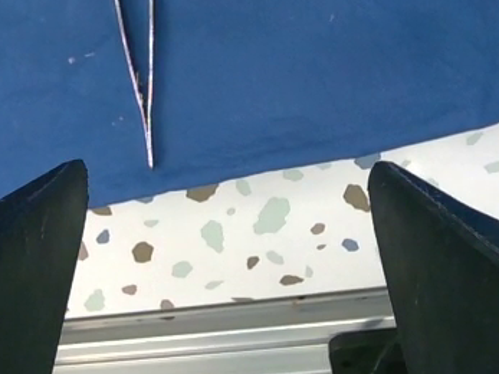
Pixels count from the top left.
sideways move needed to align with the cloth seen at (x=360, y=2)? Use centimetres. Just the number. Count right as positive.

6

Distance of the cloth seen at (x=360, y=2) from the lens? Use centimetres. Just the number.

24

